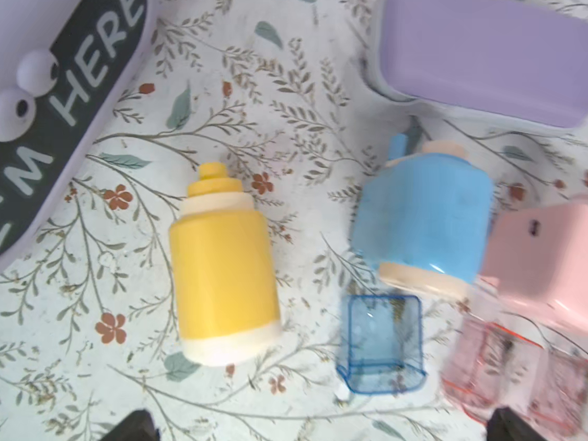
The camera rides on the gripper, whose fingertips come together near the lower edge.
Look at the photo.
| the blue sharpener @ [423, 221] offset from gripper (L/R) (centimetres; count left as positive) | -5 |
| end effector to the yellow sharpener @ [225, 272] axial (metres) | 0.06 |
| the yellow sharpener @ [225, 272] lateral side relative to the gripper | left |
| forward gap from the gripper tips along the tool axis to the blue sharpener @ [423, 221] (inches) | 4 |
